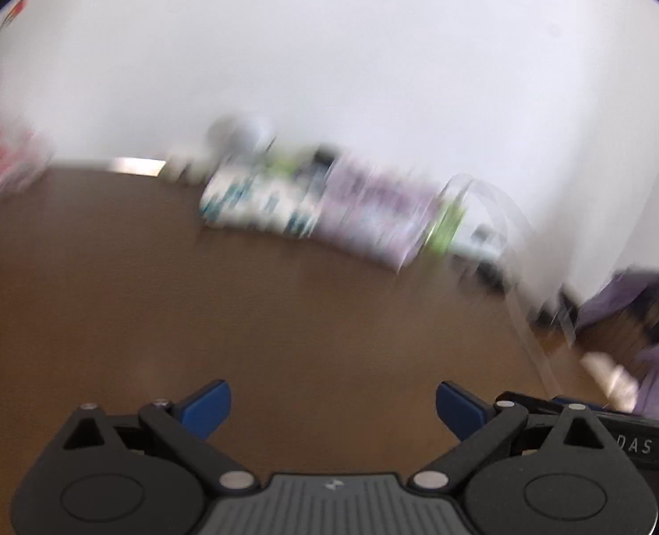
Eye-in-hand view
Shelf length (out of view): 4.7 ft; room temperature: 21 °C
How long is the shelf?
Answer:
The shelf is 4.7 ft long.
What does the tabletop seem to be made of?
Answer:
Dark brown wood or laminate
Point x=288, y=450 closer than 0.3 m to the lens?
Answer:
yes
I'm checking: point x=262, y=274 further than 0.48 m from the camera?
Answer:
no
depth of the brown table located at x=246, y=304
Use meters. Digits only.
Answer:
0.298
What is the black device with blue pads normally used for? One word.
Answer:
Gripping
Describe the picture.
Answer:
A black gripper with blue pads faces a brown table, with blurry patterned packages and other small items near a white wall.
